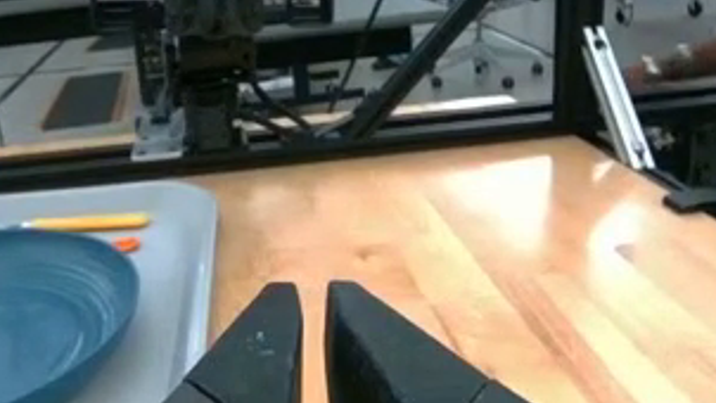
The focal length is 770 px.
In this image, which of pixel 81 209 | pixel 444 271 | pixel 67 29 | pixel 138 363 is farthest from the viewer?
pixel 67 29

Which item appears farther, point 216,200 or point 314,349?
point 216,200

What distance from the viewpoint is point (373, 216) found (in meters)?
0.627

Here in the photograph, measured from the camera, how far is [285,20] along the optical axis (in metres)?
0.608

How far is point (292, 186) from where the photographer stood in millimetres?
702

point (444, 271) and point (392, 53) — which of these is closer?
point (444, 271)

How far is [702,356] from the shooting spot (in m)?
0.432

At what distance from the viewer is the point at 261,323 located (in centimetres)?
9.0

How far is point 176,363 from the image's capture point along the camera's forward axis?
1.413 ft

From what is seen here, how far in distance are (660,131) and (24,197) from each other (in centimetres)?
62.1

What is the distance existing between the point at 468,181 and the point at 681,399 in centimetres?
32.2

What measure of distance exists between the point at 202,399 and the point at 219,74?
27.36 inches

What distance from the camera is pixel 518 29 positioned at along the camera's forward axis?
15.391 feet

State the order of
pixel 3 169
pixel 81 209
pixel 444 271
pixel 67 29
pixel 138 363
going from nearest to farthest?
pixel 138 363
pixel 444 271
pixel 81 209
pixel 3 169
pixel 67 29

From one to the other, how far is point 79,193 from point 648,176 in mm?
490

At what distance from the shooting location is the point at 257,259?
1.851ft

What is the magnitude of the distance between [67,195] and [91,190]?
2.2 cm

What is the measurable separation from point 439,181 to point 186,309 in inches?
11.54

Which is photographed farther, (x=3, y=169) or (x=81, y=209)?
(x=3, y=169)

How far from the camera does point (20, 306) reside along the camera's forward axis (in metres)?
0.491

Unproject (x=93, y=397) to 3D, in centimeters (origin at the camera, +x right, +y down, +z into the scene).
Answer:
(-14.4, 10.7, 40.2)

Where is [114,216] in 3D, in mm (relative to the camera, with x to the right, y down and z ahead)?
(-208, 13, 632)

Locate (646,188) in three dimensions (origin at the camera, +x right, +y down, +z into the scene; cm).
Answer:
(22.8, -1.1, 66.0)
